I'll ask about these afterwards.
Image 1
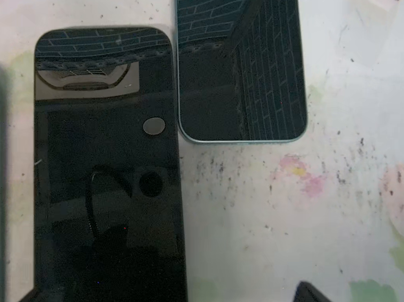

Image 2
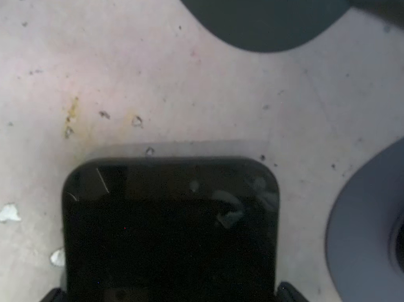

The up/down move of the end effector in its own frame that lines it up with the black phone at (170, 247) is 2 centimeters up.
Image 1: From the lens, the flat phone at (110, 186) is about 13 centimeters away.
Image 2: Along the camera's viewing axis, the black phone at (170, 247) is 9 centimeters out.
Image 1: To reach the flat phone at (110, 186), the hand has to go left.
